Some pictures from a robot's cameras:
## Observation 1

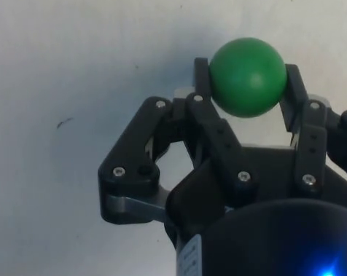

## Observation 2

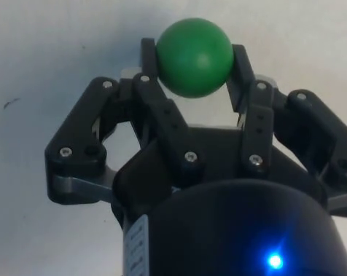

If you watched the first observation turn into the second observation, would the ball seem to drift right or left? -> left
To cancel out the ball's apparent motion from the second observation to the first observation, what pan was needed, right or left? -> right
